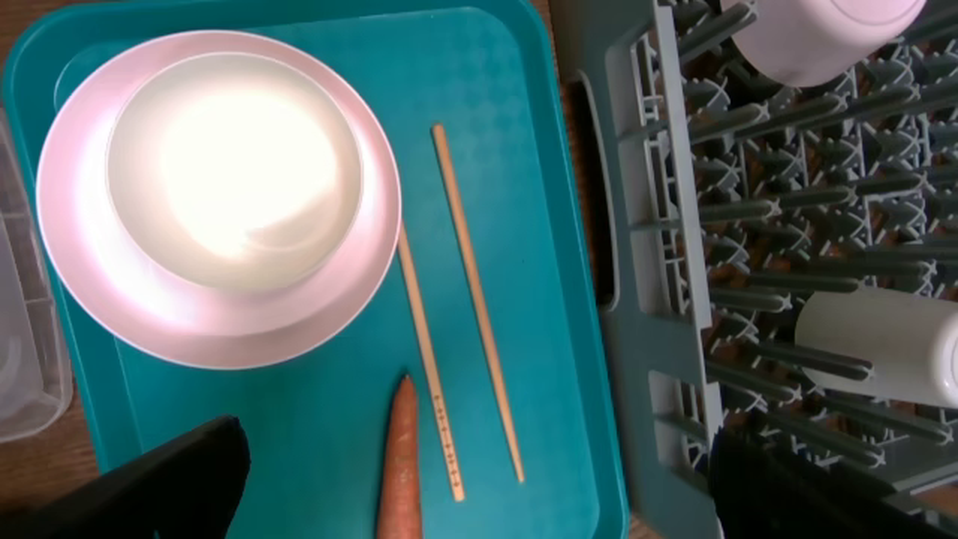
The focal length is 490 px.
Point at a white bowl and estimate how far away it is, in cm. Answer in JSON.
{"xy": [234, 163], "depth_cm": 28.2}
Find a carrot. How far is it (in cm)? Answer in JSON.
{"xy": [400, 511], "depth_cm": 29.0}
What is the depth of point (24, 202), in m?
0.260
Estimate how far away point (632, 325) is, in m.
0.300
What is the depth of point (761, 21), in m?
0.280
